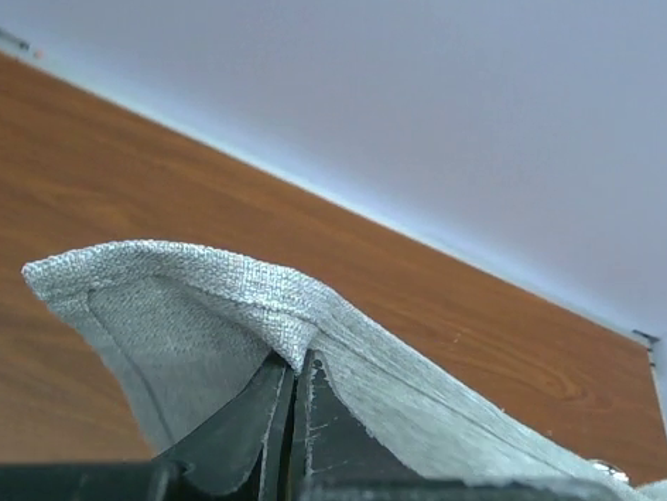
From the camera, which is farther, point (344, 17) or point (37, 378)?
point (344, 17)

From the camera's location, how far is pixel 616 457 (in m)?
0.80

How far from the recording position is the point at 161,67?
27.02 inches

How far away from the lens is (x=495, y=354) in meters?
0.78

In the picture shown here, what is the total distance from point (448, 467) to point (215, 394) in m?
0.08

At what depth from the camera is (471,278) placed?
0.84 m

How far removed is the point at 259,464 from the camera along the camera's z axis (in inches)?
2.98

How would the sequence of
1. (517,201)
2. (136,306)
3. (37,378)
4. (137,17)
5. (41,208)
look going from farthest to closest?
(517,201)
(137,17)
(41,208)
(37,378)
(136,306)

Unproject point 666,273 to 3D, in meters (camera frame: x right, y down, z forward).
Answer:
(0.529, 0.037, 0.871)

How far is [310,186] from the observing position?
781 millimetres

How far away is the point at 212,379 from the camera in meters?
0.16

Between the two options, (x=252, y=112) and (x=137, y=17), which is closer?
(x=137, y=17)

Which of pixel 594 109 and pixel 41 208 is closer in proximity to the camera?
pixel 41 208

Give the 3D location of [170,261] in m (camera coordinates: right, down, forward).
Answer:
(-0.038, 0.003, 0.129)

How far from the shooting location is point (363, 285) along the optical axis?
731 millimetres

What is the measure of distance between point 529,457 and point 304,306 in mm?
97

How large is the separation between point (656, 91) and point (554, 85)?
11.4cm

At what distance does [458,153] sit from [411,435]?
24.12 inches

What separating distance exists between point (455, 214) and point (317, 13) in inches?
14.16

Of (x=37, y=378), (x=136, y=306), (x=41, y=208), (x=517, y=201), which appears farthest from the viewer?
(x=517, y=201)

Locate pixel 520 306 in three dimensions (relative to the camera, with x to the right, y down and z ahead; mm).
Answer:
(295, 88, 866)

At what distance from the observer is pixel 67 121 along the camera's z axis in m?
0.64

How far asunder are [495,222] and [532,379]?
0.775 feet
